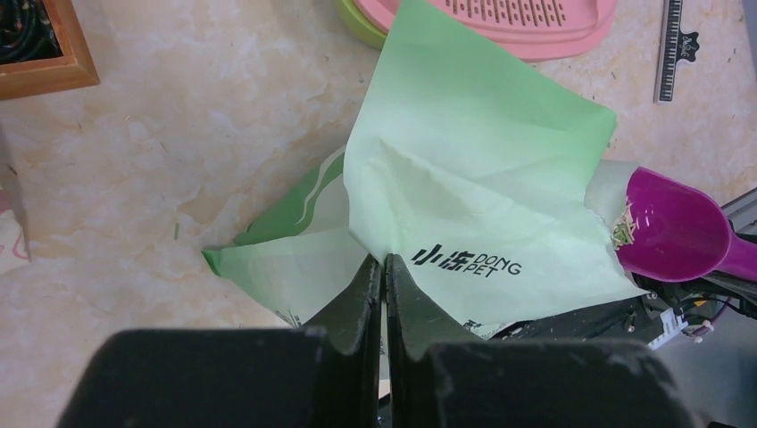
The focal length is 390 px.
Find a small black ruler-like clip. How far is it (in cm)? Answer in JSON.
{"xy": [679, 46], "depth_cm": 50.2}
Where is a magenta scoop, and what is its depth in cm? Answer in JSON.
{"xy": [686, 245], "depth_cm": 23.8}
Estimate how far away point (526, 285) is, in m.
0.194
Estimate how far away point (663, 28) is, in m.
0.506
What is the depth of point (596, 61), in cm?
47.3
